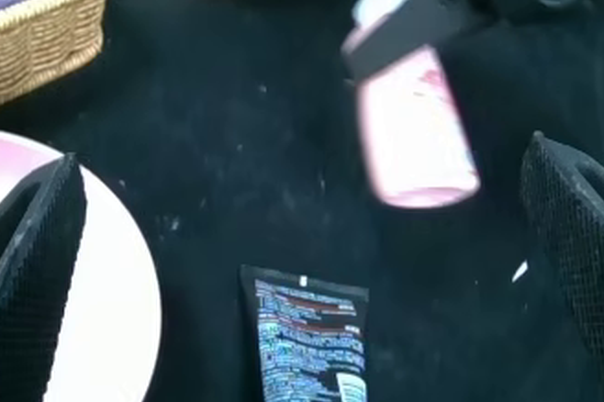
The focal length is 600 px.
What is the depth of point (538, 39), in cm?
51.7
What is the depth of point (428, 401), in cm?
32.0
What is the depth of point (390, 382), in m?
0.32
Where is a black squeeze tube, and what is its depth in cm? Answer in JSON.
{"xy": [309, 312], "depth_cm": 31.0}
